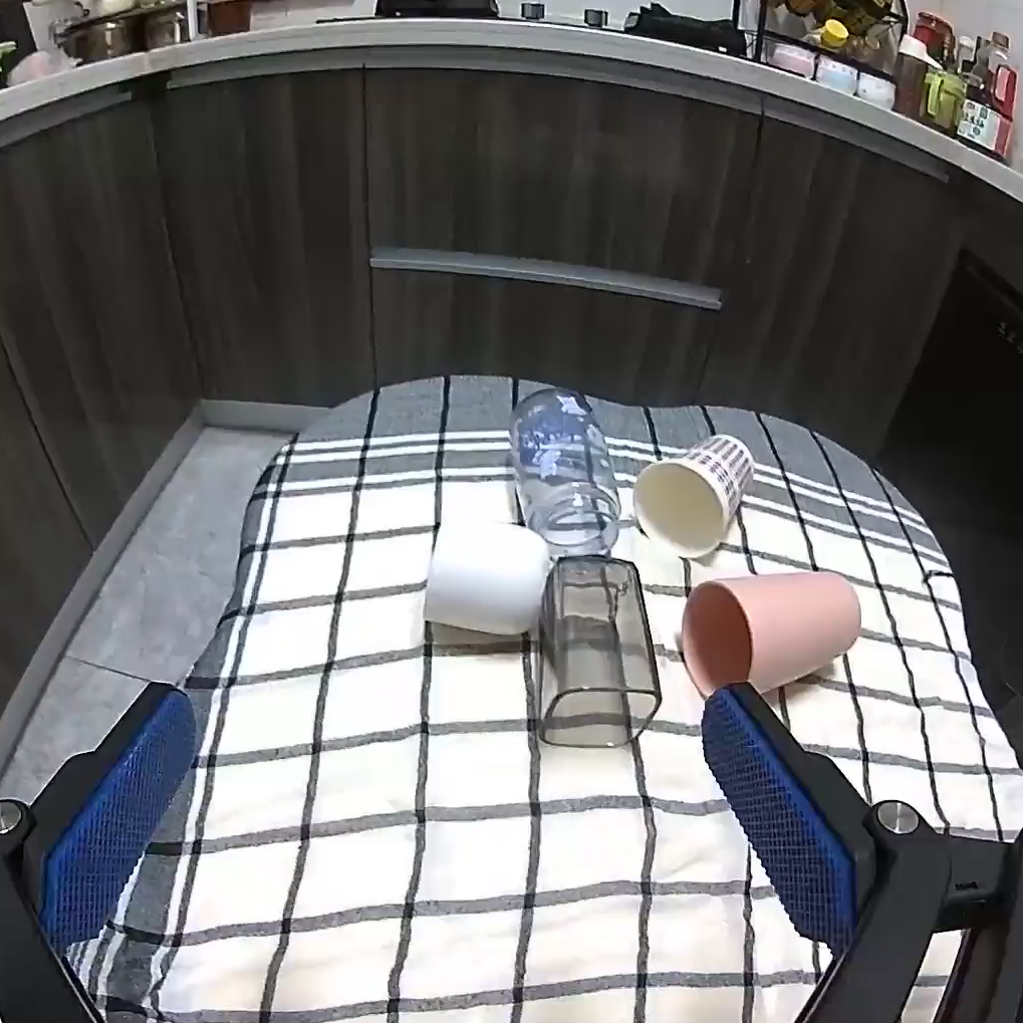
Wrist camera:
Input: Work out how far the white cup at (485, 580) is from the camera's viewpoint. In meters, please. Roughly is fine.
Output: 0.34 meters
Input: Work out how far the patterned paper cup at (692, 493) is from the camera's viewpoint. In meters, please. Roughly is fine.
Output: 0.40 meters
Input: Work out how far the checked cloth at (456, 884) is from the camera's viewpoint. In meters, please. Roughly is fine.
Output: 0.26 meters
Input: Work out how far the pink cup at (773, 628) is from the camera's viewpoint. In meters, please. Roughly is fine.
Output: 0.30 meters
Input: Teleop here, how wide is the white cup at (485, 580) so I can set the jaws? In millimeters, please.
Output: 65 millimeters
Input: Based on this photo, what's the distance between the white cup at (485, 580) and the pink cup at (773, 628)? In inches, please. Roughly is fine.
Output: 6 inches
